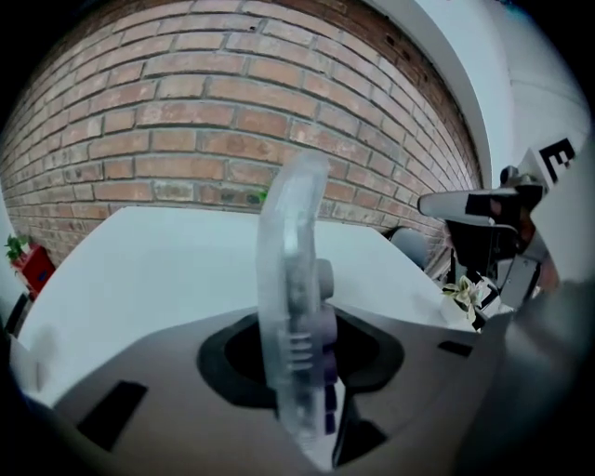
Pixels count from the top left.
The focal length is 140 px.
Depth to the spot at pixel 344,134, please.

I'd estimate 29.2 centimeters.

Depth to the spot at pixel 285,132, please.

I'd estimate 26.1 centimeters.

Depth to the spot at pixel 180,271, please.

I'd estimate 15.7 centimeters.

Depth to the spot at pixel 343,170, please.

I'd estimate 34.7 centimeters.

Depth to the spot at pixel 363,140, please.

I'd estimate 31.1 centimeters.

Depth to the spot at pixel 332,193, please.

I'd estimate 37.7 centimeters.

